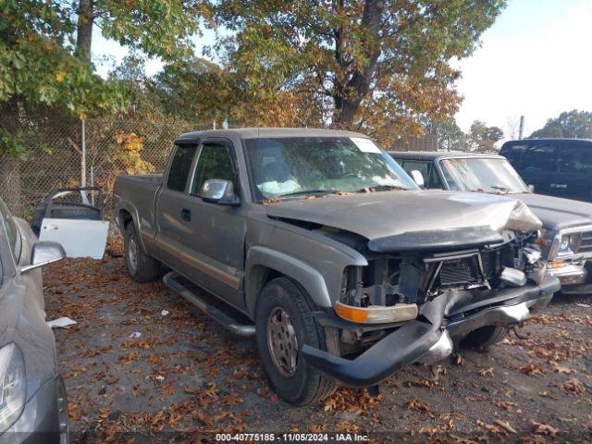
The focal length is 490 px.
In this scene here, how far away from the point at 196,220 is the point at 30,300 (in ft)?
6.10

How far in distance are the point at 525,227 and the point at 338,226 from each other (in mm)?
1421

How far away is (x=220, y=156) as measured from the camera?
14.9 ft

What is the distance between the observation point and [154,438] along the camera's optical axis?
3131mm

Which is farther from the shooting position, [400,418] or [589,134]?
[589,134]

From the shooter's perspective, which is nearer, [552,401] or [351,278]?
[351,278]

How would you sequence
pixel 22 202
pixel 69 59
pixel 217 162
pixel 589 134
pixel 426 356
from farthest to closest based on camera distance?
pixel 589 134
pixel 22 202
pixel 69 59
pixel 217 162
pixel 426 356

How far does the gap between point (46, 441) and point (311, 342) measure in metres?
1.53

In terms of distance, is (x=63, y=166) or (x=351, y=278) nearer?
(x=351, y=278)

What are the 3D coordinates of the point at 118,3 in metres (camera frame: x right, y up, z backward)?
(-2.77, 3.42, -7.61)

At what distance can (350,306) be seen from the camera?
283 cm

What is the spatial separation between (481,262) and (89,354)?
3.36 meters

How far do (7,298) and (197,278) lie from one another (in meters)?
2.17

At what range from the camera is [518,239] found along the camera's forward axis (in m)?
3.63

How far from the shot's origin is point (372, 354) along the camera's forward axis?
2.78 meters

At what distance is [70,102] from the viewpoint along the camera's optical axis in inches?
286

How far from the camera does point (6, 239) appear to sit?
10.3 ft

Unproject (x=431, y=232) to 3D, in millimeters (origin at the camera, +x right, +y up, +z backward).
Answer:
(814, -64, -2922)

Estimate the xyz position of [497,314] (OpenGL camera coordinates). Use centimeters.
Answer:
(133, -61, -321)

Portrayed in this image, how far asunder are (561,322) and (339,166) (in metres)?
3.07

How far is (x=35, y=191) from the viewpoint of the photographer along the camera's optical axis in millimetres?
9453

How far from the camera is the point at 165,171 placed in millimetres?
5637

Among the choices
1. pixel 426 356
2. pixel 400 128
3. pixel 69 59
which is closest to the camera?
pixel 426 356
